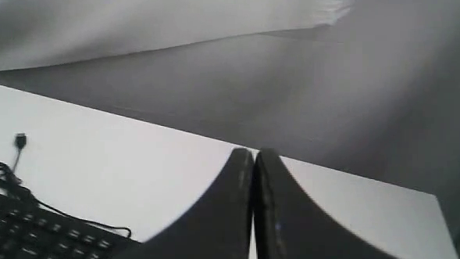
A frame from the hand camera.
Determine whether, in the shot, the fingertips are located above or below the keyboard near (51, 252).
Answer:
above
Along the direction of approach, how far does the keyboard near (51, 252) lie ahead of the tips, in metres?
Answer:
0.235 m
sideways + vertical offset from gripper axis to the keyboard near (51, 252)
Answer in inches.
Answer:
left: 8.4 in, then down: 9.4 in
